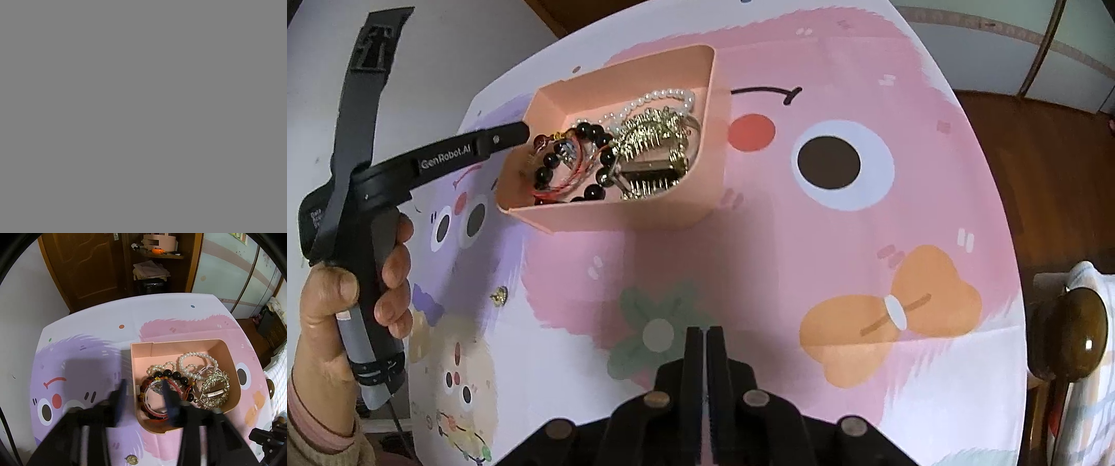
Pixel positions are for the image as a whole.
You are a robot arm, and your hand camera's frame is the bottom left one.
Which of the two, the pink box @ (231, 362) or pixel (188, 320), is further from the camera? Looks like pixel (188, 320).
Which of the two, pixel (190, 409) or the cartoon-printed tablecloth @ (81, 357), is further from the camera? Looks like the cartoon-printed tablecloth @ (81, 357).
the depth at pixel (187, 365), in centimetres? Somewhere near 20 cm.
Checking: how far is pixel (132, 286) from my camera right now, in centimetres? Looks like 117 cm.
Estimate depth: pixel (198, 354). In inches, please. The depth is 8 in.
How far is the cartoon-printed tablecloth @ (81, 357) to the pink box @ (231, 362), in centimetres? I'd say 30 cm.
